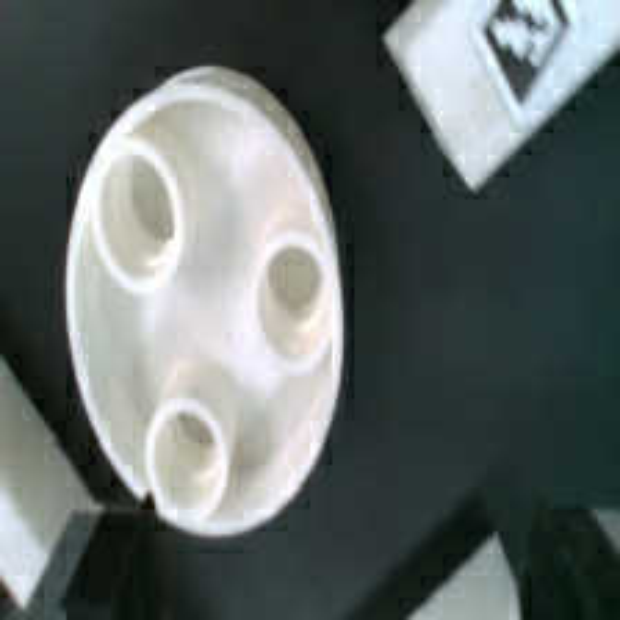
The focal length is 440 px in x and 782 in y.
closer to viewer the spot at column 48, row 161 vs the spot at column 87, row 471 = spot at column 48, row 161
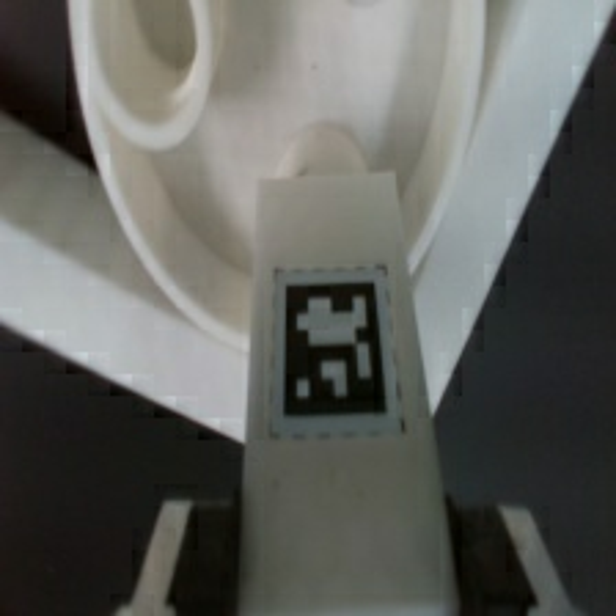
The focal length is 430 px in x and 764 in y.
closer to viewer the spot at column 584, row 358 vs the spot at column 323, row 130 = spot at column 323, row 130
